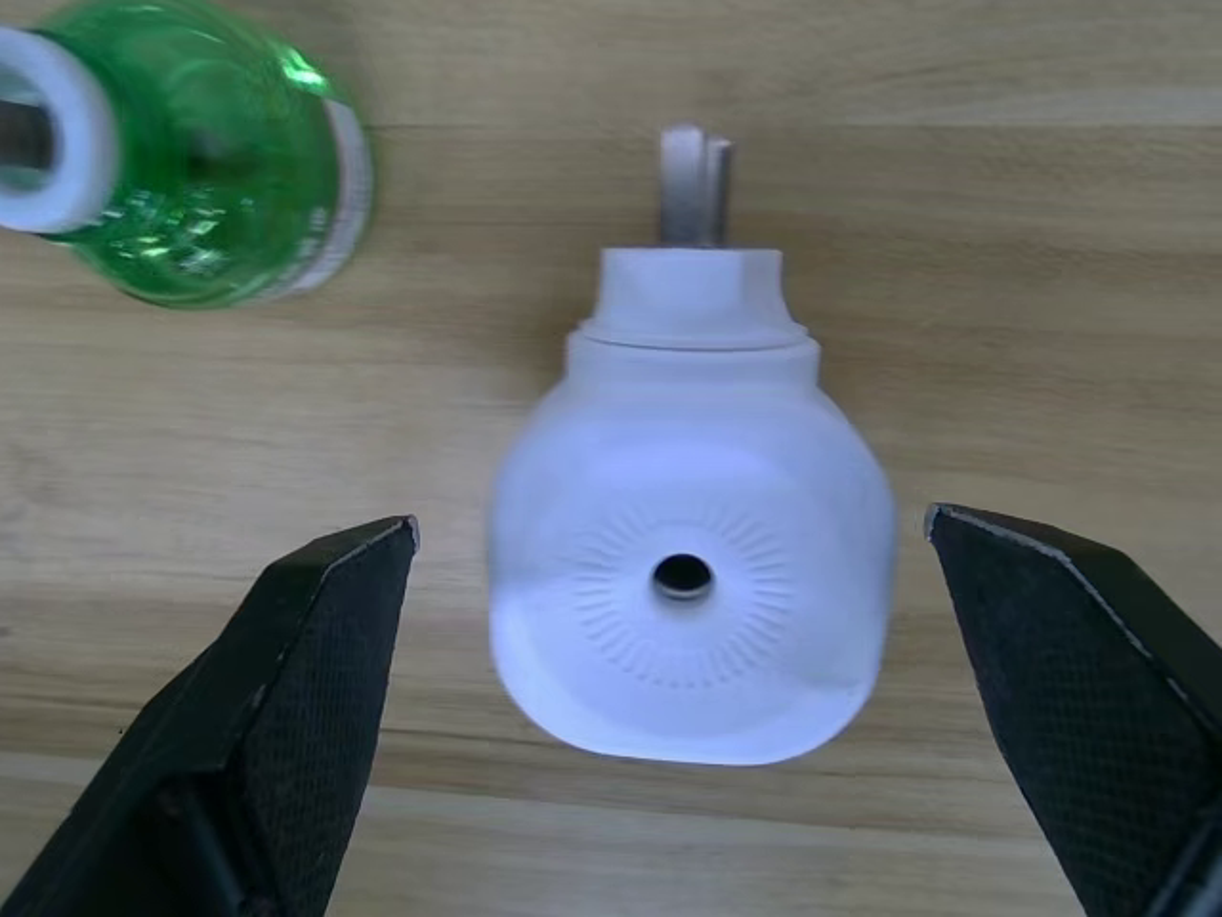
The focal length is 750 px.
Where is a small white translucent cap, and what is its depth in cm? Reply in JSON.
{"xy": [41, 75], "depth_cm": 8.7}
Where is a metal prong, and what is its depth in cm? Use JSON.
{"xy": [694, 167], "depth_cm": 11.5}
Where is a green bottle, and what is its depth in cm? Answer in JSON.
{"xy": [180, 148], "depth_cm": 10.0}
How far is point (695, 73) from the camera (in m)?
0.123
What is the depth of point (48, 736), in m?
0.180
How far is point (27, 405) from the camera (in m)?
0.154
